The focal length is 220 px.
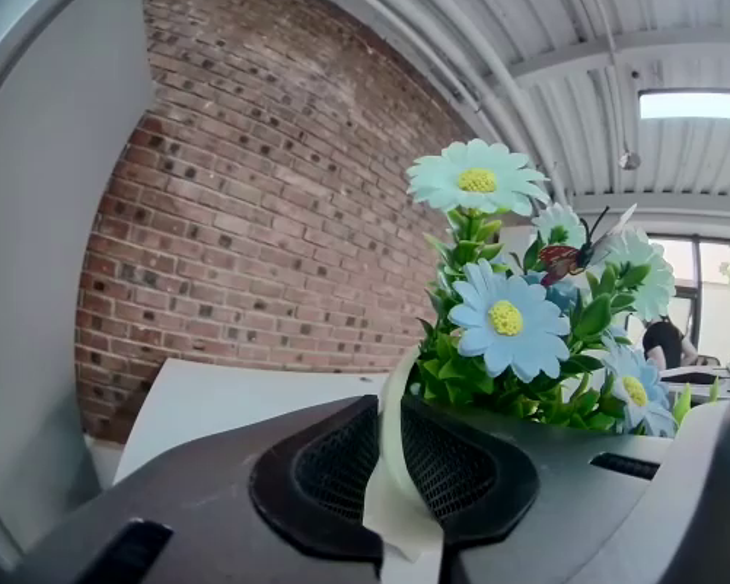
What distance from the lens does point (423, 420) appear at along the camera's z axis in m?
0.082

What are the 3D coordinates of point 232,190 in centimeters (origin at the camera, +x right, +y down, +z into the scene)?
(-44.4, -33.6, 64.1)

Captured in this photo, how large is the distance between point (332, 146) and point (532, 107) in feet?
5.478

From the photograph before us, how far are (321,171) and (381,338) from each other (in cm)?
79.5

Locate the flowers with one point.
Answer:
(525, 309)

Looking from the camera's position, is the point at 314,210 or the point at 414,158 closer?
the point at 314,210

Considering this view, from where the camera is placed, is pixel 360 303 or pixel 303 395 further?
pixel 360 303

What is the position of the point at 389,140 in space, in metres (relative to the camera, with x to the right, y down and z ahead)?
(0.113, -0.747, 0.952)

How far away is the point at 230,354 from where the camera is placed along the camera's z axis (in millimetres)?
699

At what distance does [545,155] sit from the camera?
4.011ft

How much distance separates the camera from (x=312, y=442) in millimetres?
63

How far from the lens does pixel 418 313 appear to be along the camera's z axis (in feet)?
3.929

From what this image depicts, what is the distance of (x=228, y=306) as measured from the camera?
0.683 metres

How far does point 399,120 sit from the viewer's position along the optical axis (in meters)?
0.968

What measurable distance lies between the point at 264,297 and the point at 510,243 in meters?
1.654

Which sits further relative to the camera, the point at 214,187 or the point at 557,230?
the point at 214,187

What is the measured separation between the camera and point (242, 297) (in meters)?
0.708

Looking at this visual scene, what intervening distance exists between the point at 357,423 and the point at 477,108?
179.8cm
